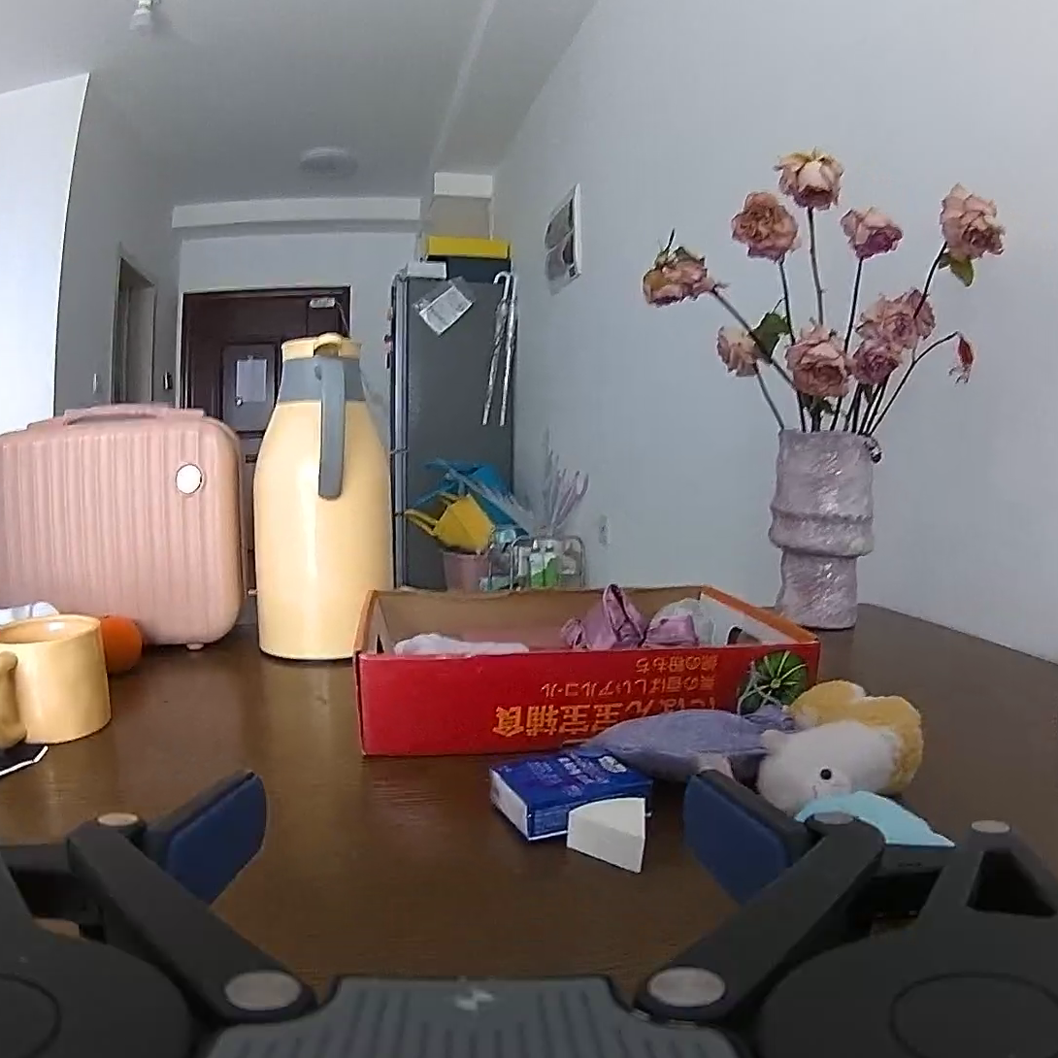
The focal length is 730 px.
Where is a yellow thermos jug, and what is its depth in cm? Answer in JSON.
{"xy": [323, 465], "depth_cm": 63.2}
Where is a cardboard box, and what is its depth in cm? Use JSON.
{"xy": [544, 697], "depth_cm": 47.0}
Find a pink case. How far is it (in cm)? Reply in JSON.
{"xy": [91, 517], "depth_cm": 65.1}
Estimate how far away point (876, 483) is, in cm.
98.8
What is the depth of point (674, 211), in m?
1.587
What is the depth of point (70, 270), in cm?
249.2
